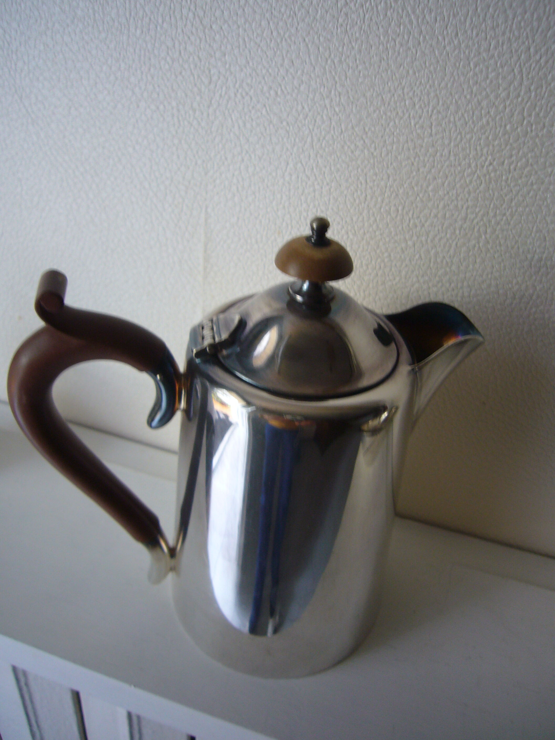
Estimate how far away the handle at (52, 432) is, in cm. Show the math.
Edges: (48, 271), (156, 582)
True size ≈ 13.1 cm
Size in the image = √((156 - 48)² + (582 - 271)²) = 329 px
Focal length ≈ 600 px
Distance from the camera = focal length · true size / size in the image = 600 · 13.1 / 329 = 23.9 cm
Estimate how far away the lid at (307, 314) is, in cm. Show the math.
Edges: (192, 351), (328, 224)
True size ≈ 6.3 cm
Size in the image = √((328 - 192)² + (351 - 224)²) = 186 px
Distance from the camera = focal length · true size / size in the image = 600 · 6.3 / 186 = 20.3 cm
